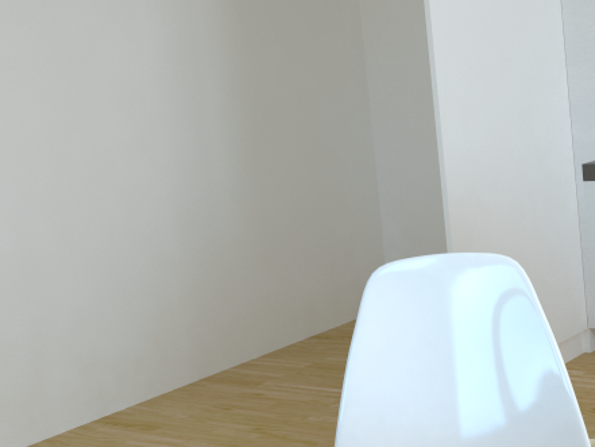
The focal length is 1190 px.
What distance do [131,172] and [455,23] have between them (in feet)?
4.75

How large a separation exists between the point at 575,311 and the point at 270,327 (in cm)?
138

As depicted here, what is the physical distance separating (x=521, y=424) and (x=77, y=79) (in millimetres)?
2930

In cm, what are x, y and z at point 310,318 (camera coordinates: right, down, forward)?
(6, 44, 562)

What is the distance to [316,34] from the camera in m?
5.66

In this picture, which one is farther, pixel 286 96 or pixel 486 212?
pixel 286 96

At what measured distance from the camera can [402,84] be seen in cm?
587

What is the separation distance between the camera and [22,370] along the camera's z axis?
428 centimetres

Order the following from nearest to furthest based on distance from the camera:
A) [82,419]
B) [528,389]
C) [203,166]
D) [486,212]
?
[528,389], [486,212], [82,419], [203,166]

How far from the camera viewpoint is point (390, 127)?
5951 millimetres

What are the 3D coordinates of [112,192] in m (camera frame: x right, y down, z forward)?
(-0.72, -0.12, 4.63)

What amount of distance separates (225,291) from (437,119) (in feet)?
5.11

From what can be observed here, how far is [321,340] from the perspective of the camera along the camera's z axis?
18.1 feet

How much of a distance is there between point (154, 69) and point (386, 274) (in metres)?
2.97

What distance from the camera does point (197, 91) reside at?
5013 millimetres

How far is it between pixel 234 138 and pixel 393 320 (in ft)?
10.7

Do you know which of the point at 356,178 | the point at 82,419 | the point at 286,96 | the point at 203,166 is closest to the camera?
the point at 82,419

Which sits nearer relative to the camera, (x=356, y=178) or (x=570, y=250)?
(x=570, y=250)

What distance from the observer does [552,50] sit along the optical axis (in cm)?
459

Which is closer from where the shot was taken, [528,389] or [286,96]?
[528,389]

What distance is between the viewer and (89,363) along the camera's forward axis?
454 cm

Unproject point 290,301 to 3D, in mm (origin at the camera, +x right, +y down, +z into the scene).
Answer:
(-33, 359, 5500)

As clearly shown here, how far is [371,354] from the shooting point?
79.0 inches
